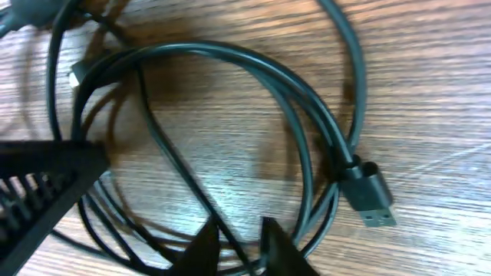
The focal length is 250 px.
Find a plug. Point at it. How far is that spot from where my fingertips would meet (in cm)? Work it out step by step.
Where the fingertips would meet: pixel (242, 228), depth ≈ 9.5 cm
Plug: pixel (364, 186), depth ≈ 9.0 cm
Ahead = object depth - fingertip depth = 9.0 - 9.5 = -0.5 cm
Right of the fingertips ≈ 4.4 cm
Down from the fingertips ≈ -1.7 cm
Straight-line distance = √(ahead² + right² + down²) = √((-0.5)² + 4.4² + (-1.7)²) = 4.7 cm
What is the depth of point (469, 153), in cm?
8.4
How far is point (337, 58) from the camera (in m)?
0.088
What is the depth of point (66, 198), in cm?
11.1
